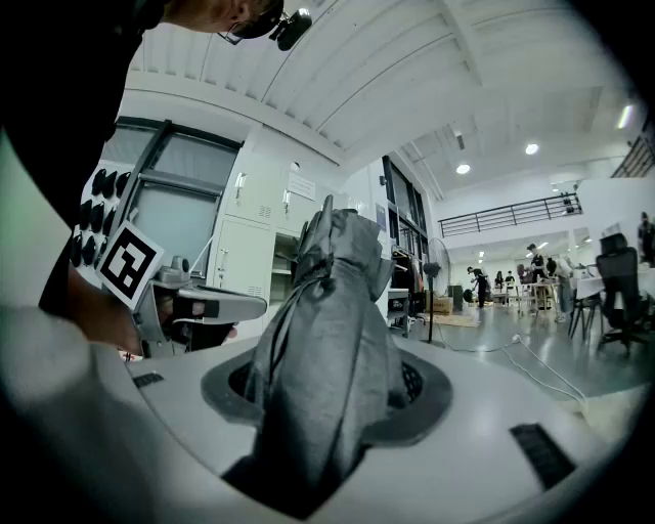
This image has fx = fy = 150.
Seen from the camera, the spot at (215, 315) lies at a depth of 13.8 cm.
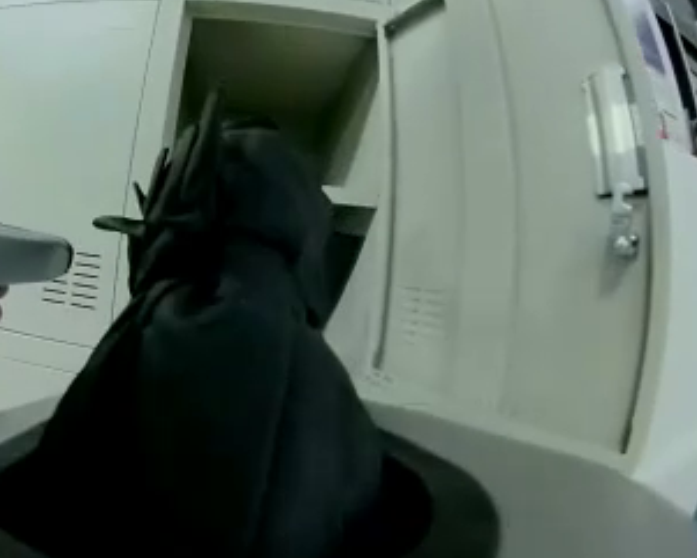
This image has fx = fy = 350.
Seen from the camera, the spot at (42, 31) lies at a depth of 24.0 cm.
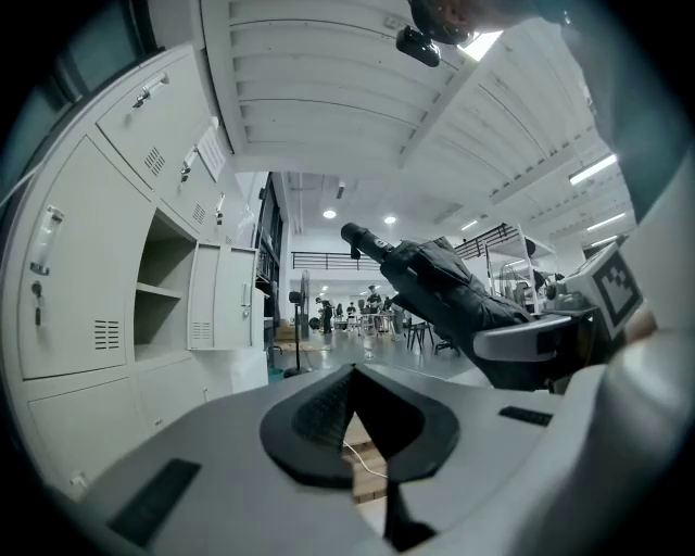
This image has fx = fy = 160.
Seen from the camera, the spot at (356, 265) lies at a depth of 608.4 cm.
